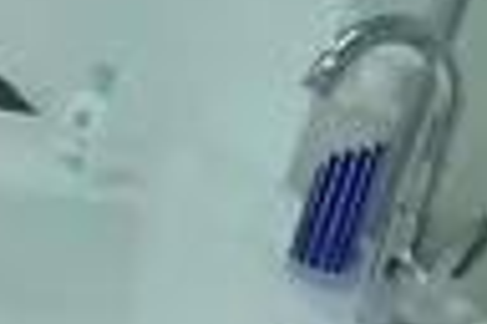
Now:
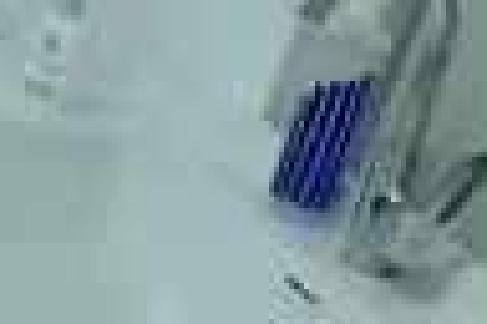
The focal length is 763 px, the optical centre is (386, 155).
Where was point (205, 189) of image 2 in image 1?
[230, 255]
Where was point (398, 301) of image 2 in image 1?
out of view
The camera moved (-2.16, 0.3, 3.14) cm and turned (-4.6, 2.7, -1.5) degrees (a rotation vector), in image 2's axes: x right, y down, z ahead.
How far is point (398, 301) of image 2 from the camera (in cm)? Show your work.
In image 1: out of view, so can't triangulate
Estimated depth ~ 58.7 cm
